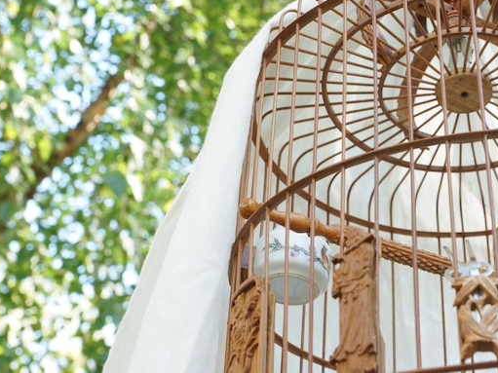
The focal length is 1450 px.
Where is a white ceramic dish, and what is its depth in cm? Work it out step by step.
Position in the image: (292, 265)
Endpoints: (256, 242), (327, 286)
Span in the image = √((327 - 256)² + (286 - 242)²) = 84 px
True span ≈ 5.7 cm
Depth = focal length × true span / span in the image = 1450 × 5.7 / 84 = 98.4 cm
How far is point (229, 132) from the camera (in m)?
1.037
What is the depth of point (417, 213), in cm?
127.6
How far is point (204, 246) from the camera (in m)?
0.976
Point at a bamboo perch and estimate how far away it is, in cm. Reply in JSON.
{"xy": [423, 259], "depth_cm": 101.6}
